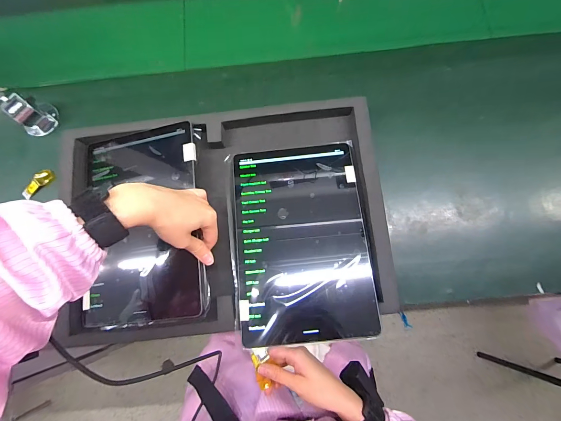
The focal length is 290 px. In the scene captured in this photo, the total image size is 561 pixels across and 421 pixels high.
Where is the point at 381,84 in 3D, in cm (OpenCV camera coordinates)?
(15.8, -19.7, 44.8)

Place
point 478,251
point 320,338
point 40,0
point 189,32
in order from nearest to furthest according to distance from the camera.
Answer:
1. point 320,338
2. point 478,251
3. point 189,32
4. point 40,0

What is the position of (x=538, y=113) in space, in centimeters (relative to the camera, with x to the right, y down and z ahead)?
(40.4, -15.2, 45.0)

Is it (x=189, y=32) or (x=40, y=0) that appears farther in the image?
(x=40, y=0)

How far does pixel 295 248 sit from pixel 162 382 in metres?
1.15

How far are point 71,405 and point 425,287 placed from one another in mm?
1478

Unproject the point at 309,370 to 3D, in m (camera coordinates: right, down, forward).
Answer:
(0.038, 0.207, 0.372)

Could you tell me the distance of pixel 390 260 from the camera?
370mm

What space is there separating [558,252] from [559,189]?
3.75 inches

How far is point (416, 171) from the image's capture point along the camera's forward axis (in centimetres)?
44.2

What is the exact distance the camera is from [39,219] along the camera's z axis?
0.676 ft

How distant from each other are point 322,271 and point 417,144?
251 mm

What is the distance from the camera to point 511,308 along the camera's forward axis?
3.176 feet

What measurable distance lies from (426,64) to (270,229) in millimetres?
362

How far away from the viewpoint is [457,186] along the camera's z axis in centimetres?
43.8

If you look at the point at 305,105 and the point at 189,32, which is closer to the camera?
the point at 305,105

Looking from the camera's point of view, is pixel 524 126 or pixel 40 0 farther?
pixel 40 0

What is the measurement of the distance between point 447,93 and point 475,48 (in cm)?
9.9

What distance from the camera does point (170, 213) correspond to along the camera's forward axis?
11.16 inches

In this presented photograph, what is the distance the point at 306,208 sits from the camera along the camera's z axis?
1.287ft

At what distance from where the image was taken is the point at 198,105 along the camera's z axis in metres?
0.48

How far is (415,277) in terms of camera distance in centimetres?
40.3

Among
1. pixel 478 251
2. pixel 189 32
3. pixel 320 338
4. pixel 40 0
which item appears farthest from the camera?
pixel 40 0
